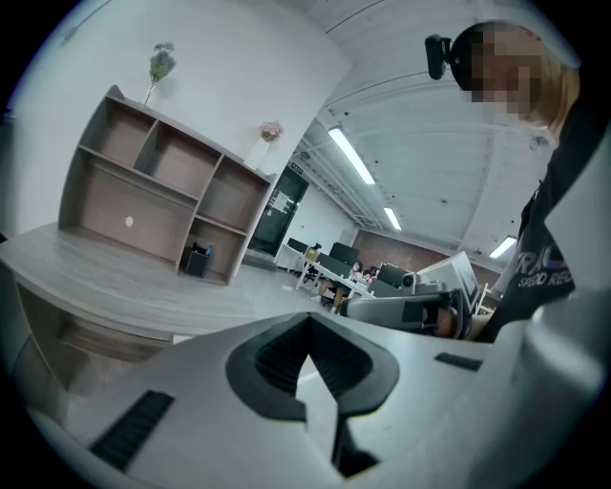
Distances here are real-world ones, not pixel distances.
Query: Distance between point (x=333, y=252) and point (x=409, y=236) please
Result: ~225.8 centimetres
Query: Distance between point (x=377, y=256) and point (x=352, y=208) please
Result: ~131.1 centimetres
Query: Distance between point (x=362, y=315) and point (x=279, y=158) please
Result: ~57.7 centimetres
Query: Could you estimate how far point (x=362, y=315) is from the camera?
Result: Depth: 6.7 centimetres.
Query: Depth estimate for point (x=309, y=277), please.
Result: About 266.1 centimetres.
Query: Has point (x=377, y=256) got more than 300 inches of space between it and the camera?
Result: No
